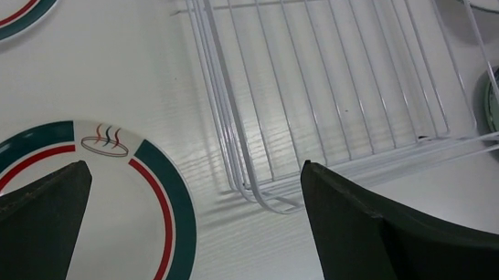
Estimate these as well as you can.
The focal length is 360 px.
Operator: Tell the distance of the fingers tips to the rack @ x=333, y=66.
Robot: 312 mm.
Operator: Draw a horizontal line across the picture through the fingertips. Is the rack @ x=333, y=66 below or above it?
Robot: Above.
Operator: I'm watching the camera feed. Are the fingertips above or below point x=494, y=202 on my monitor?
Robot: Above.
